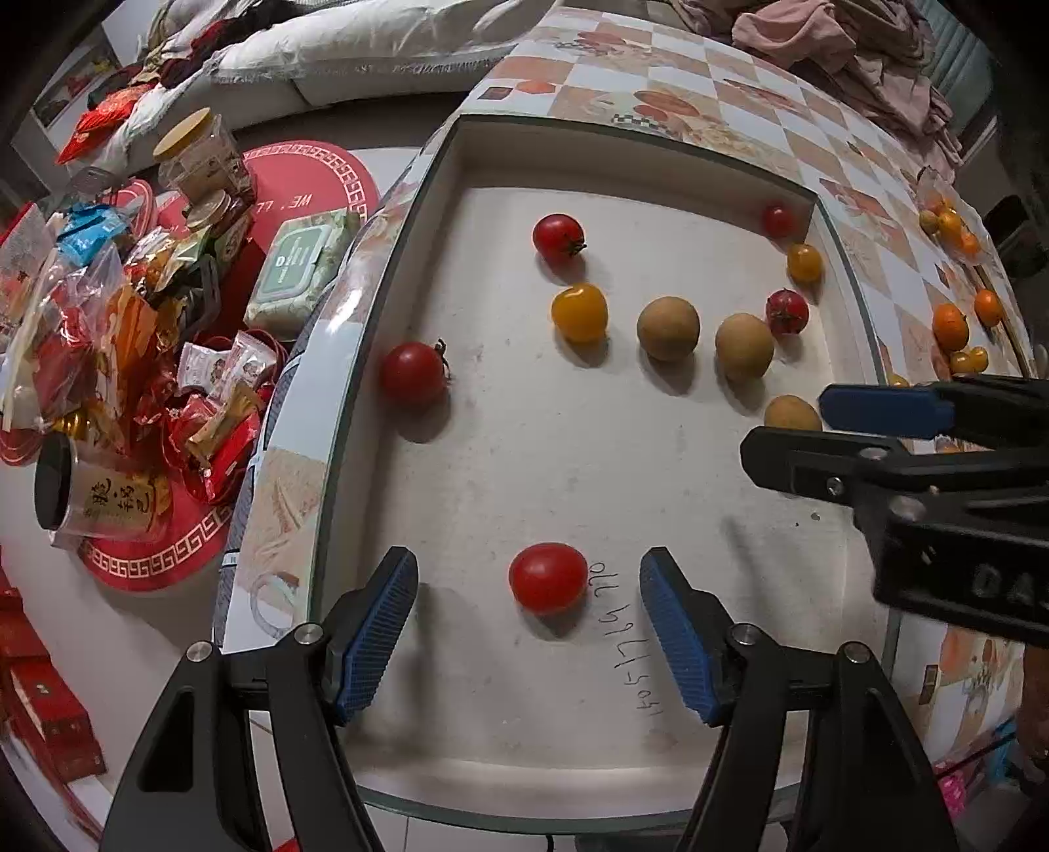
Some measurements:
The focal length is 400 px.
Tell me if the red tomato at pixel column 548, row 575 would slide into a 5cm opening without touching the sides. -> Yes.
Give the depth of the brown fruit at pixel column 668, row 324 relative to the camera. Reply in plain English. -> It's 13.3cm away.
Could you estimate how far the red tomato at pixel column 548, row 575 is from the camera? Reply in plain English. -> Estimated at 11.2cm.
